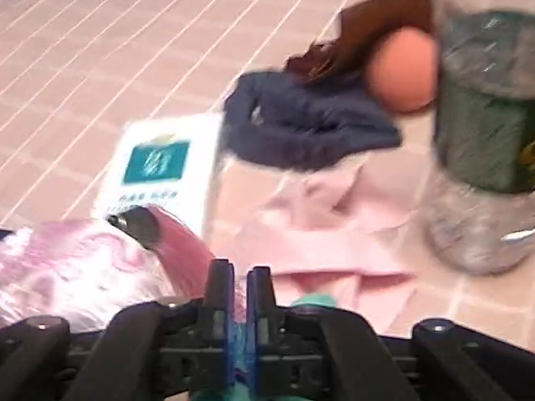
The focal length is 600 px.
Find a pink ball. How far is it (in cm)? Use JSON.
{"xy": [400, 72], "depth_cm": 35.7}
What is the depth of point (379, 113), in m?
0.362
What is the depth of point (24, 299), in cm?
17.0
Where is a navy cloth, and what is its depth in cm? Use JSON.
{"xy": [281, 122], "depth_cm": 36.4}
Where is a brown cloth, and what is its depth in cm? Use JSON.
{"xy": [365, 22], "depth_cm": 34.3}
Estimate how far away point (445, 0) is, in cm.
20.8
